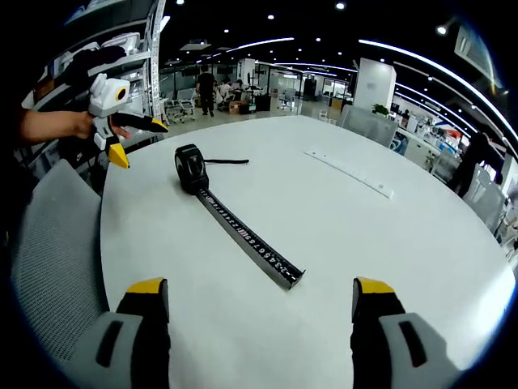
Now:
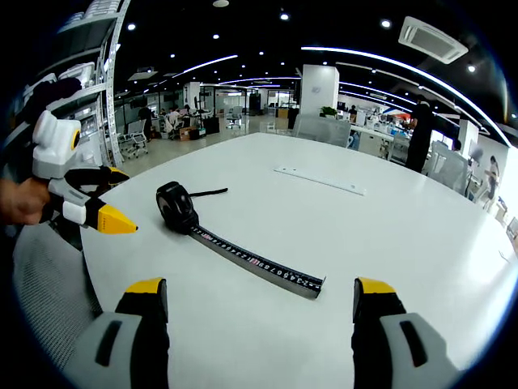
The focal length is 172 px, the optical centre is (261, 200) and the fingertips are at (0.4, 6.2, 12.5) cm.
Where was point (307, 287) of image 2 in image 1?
[282, 274]
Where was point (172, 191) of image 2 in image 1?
[187, 152]
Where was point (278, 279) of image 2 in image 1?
[258, 257]
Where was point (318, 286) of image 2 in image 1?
[295, 277]
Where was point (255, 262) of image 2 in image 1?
[242, 234]
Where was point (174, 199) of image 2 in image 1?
[187, 160]
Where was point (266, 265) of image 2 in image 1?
[252, 239]
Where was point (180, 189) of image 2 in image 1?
[196, 151]
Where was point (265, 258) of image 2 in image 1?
[254, 233]
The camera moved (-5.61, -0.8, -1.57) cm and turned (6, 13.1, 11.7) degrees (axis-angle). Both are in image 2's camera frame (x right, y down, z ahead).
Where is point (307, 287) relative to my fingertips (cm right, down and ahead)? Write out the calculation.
In image 1: (282, 274)
Lens distortion: large, but it has little effect on this depth
Without the rotation = (282, 274) rotated by (-6, -13.1, -11.7) degrees = (260, 293)
Shift in x = 260 - 307 = -47 px
Pixels from centre = 260 - 261 = -1 px
Depth = (focal length * move right - pixels from centre * move ahead) / shift = (172 * (-5.61) - (-1) * (-1.57)) / (-47) = (-964.92 - 1.57) / (-47) = -966.49 / (-47) = 20.6 cm
Right of the camera ≈ 6.2 cm
Down from the camera ≈ 11.8 cm
Offset = (right, down, depth) - fingertips = (6.2, 11.8, 20.6) - (0.4, 6.2, 12.5) = (5.8, 5.6, 8.1) cm
Between the fingers? no
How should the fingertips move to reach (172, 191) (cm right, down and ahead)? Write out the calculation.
In image 1: (187, 152)
Lens distortion: small
Without the rotation = (187, 152) rotated by (-6, -13.1, -11.7) degrees = (129, 188)
Shift in x = 129 - 172 = -43 px
Pixels from centre = 129 - 261 = -132 px
Depth = (focal length * move right - pixels from centre * move ahead) / shift = (172 * (-5.61) - (-132) * (-1.57)) / (-43) = (-964.92 - 207.24) / (-43) = -1172.16 / (-43) = 27.3 cm
Right of the camera ≈ -15.6 cm
Down from the camera ≈ -1.5 cm
Offset = (right, down, depth) - fingertips = (-15.6, -1.5, 27.3) - (0.4, 6.2, 12.5) = (-16.0, -7.7, 14.8) cm
Between the fingers? no
